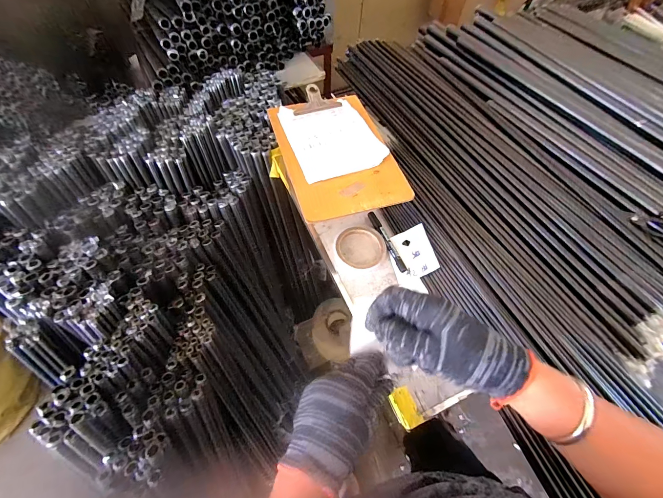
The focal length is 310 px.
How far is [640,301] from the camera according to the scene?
50.9 centimetres

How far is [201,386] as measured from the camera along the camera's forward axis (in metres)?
0.523

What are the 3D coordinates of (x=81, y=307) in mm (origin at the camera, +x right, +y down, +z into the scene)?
(-430, 100, 514)

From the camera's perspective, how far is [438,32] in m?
0.886

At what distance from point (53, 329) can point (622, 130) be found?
1.203 meters

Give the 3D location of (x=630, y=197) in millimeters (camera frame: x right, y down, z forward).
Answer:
(599, -104, 628)

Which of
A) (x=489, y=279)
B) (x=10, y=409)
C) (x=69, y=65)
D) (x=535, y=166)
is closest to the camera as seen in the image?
(x=489, y=279)

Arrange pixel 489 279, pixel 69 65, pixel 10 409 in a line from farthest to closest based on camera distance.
pixel 10 409, pixel 69 65, pixel 489 279

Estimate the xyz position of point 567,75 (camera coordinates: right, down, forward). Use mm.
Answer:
(562, -414, 742)

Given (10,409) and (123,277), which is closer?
(123,277)

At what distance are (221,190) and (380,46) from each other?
2.029 ft

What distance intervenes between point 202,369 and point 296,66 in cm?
82.0

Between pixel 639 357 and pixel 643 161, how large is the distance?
0.423 meters

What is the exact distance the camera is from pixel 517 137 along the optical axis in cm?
71.6

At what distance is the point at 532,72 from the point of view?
2.536 feet

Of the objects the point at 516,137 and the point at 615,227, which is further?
the point at 516,137

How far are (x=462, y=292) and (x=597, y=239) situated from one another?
11.03 inches

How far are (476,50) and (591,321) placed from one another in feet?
2.395

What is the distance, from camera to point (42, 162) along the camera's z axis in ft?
2.045

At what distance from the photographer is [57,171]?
0.618m

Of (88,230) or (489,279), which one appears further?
(88,230)

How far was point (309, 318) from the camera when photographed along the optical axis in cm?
109.1

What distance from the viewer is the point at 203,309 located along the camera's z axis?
0.584 metres
